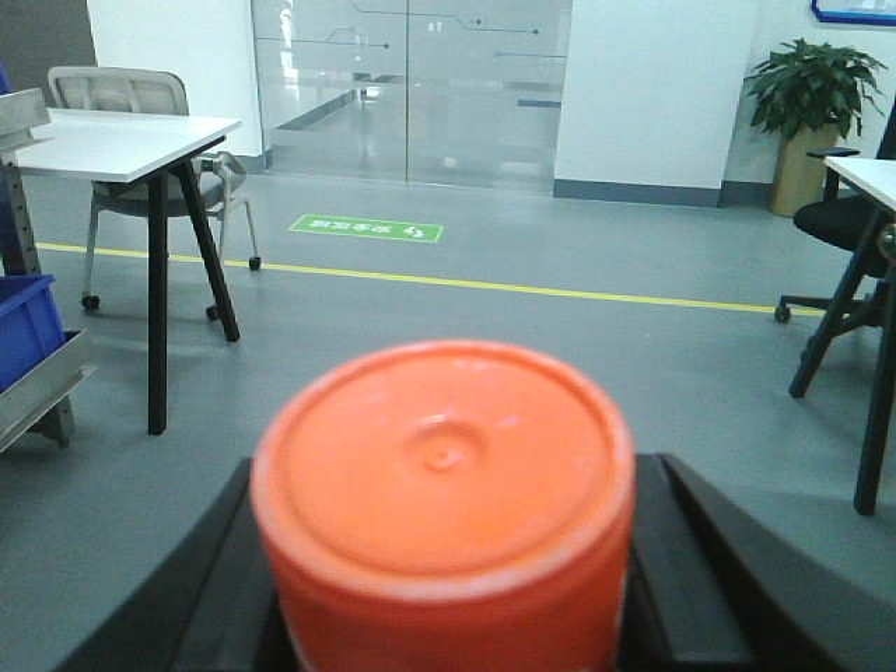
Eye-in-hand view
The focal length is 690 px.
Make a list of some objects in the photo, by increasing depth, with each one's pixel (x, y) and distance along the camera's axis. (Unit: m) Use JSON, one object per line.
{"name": "blue plastic bin", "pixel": [31, 328], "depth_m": 1.515}
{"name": "gray office chair", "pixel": [220, 174], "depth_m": 2.415}
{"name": "green potted plant", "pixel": [814, 95], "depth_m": 3.470}

